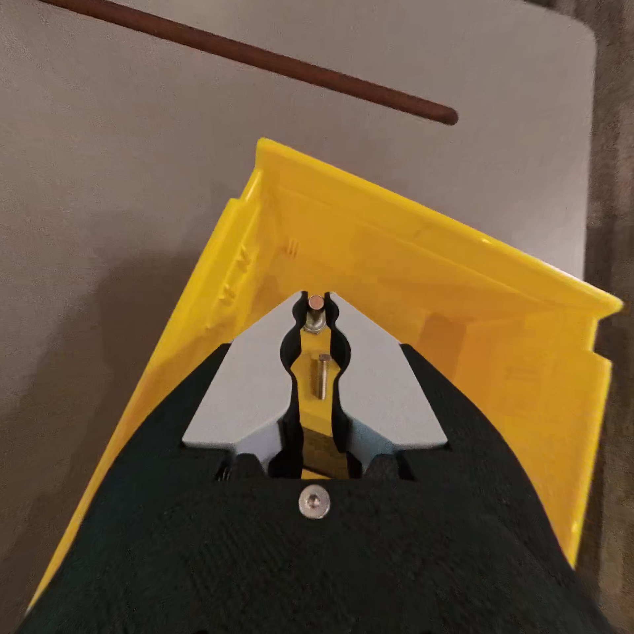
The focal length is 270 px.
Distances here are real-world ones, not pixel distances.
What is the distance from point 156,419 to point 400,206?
0.138 m

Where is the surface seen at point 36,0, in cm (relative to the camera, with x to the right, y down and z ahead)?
(-23.9, -26.9, 22.6)

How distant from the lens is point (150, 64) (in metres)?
0.234

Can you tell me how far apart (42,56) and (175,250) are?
19.7 centimetres

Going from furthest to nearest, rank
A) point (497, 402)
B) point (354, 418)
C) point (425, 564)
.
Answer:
point (497, 402), point (354, 418), point (425, 564)

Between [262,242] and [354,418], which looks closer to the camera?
[354,418]

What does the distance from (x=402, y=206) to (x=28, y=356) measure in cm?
27.9

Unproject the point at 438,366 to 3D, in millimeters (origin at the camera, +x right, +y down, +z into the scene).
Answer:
(106, 43, 233)

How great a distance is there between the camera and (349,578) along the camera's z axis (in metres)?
0.041

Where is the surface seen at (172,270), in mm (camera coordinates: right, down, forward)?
(-118, -38, 218)

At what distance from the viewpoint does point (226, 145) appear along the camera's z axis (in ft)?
0.771

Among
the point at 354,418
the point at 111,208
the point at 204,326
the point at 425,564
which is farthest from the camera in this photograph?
the point at 111,208

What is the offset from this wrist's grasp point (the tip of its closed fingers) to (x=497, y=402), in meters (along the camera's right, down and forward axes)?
(0.126, 0.073, 0.033)

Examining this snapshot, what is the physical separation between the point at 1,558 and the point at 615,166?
1.926 m

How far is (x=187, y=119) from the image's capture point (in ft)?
0.764

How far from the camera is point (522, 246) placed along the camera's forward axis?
0.864ft

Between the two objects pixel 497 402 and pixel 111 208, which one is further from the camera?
pixel 111 208

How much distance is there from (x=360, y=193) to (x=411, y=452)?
0.122 m

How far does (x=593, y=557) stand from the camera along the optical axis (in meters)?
0.922

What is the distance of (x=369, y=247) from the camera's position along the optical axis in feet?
0.593

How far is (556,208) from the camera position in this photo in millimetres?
272

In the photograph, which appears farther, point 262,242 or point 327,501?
point 262,242

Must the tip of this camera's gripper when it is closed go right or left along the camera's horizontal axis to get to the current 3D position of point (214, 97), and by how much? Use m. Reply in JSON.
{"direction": "left", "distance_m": 0.092}

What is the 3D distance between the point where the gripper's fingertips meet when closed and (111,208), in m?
0.194

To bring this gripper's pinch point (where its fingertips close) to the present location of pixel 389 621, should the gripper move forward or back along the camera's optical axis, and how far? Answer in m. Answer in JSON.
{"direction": "back", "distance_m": 0.116}

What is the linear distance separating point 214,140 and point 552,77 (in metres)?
0.368

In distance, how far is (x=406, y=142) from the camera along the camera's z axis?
0.850ft
